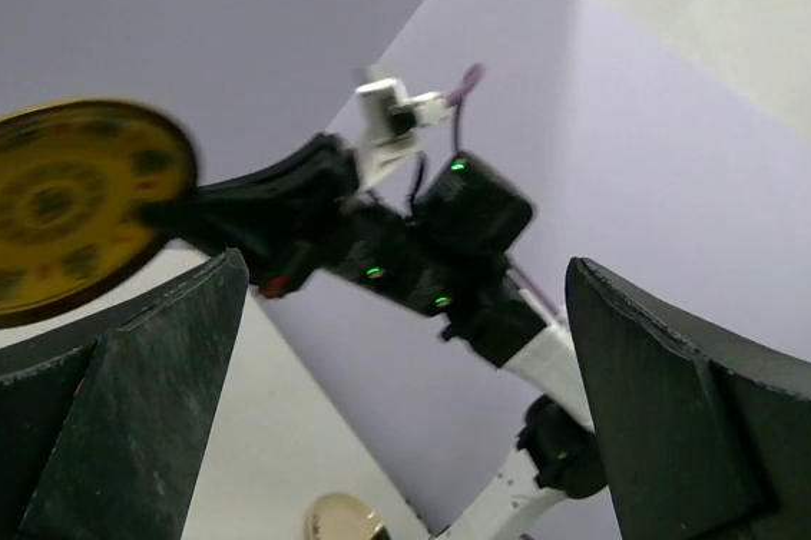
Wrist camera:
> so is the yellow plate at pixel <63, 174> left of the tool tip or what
yes
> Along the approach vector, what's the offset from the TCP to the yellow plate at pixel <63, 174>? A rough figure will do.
0.12 meters
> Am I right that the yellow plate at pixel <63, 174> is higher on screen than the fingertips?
yes
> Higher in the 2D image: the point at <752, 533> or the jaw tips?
the jaw tips
